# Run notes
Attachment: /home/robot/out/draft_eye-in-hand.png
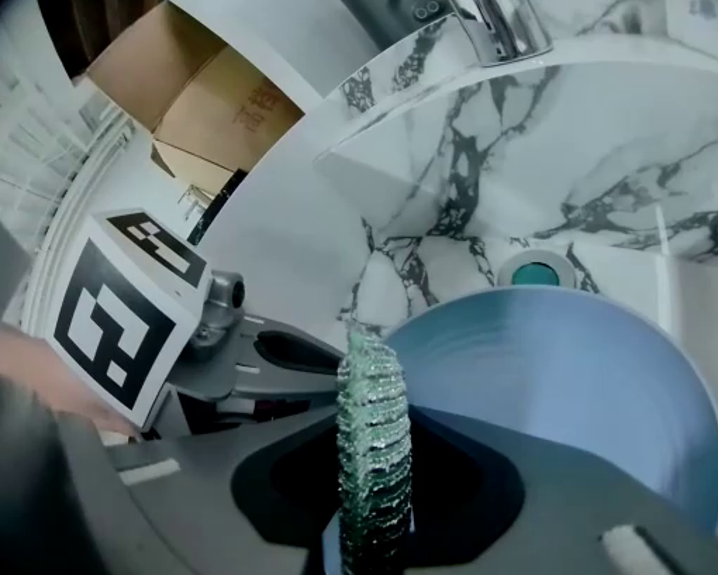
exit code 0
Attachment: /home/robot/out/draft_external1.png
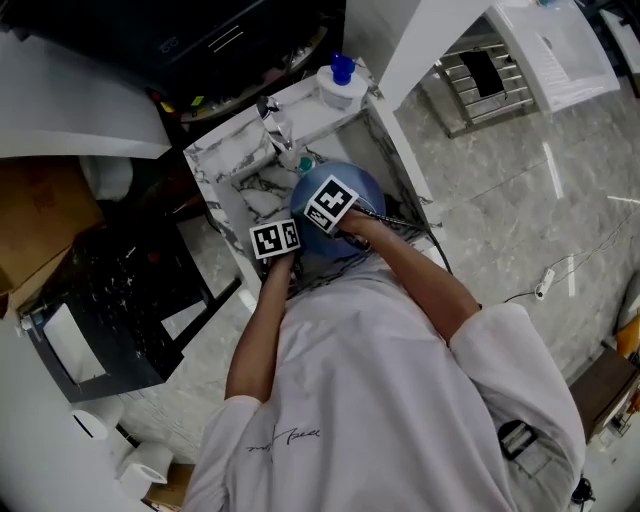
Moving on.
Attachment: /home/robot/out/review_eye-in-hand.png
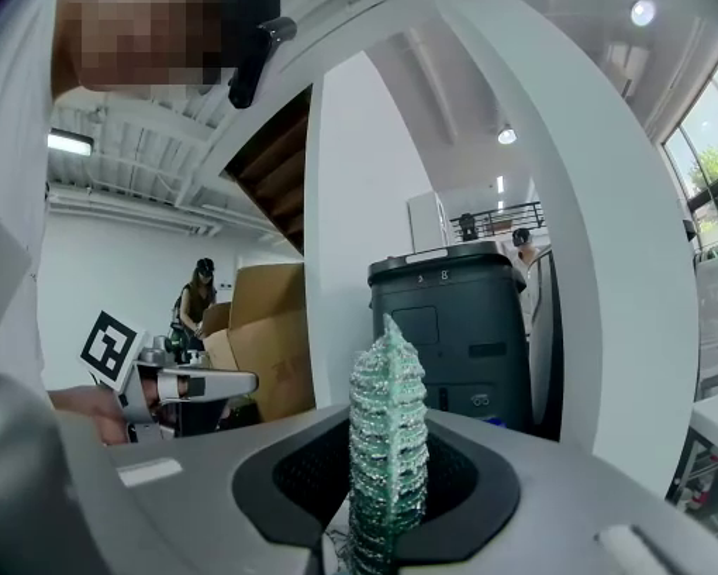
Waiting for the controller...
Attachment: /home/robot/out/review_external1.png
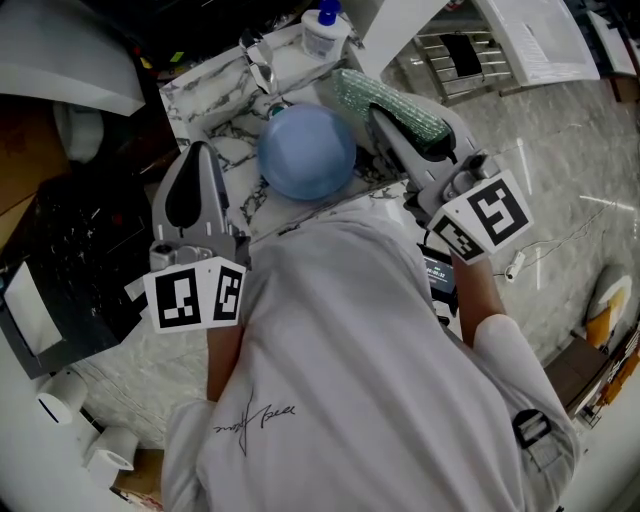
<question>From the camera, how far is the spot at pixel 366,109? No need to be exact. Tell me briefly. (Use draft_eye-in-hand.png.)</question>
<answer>Its depth is about 0.20 metres.</answer>
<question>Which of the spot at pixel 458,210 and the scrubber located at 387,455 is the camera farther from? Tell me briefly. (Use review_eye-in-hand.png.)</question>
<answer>It would be the spot at pixel 458,210.</answer>
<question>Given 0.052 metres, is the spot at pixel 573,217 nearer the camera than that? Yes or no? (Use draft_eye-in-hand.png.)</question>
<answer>No</answer>
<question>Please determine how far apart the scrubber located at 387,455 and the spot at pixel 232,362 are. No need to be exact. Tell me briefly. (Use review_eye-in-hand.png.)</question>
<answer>0.87 metres or so.</answer>
